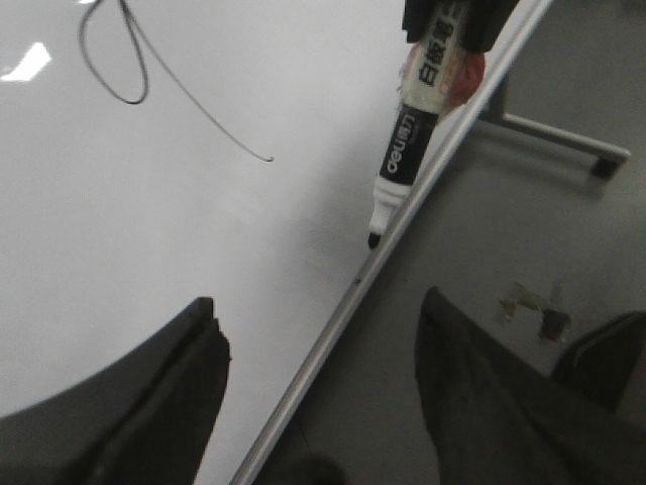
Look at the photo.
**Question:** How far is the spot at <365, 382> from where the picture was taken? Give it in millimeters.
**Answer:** 1097

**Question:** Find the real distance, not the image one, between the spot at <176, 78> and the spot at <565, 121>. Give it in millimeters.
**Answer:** 1180

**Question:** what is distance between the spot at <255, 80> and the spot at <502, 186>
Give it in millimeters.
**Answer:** 1002

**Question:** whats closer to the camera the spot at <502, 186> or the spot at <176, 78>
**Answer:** spot at <176, 78>

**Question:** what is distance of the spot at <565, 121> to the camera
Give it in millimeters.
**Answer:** 1259

